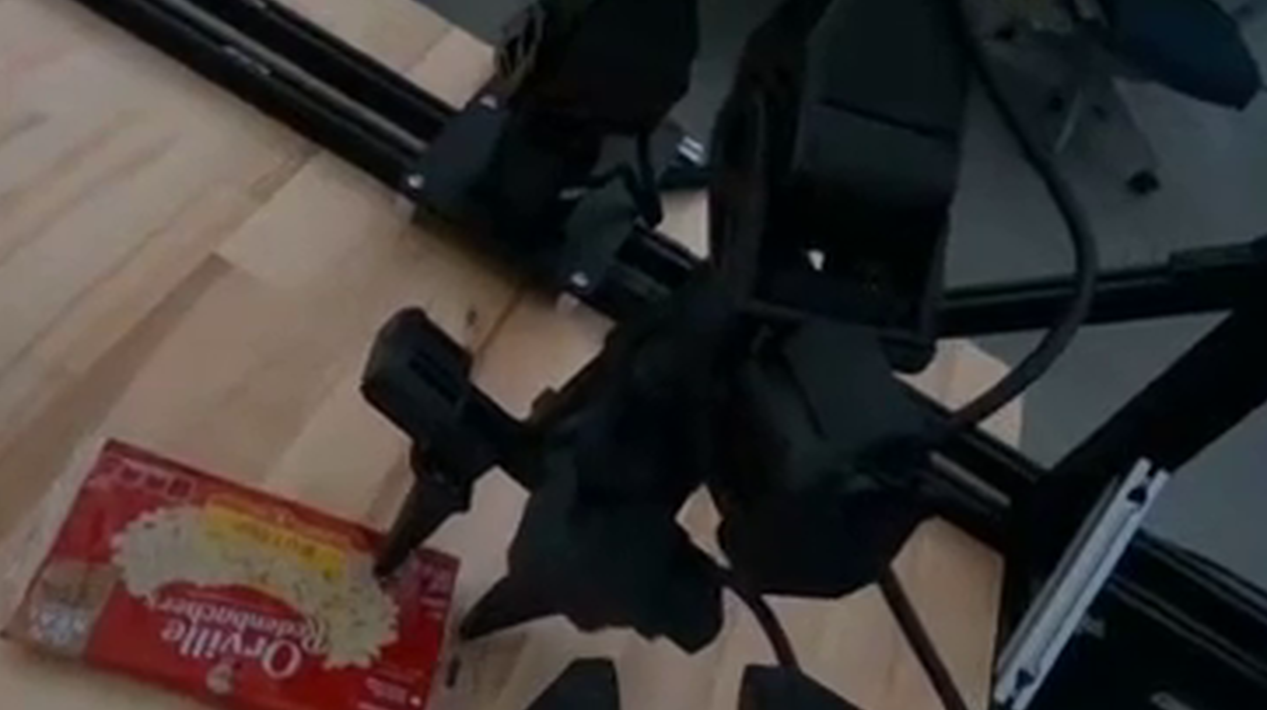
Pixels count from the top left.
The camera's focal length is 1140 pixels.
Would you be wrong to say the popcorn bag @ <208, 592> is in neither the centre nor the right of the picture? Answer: No
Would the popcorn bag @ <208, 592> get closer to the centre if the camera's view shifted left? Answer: Yes
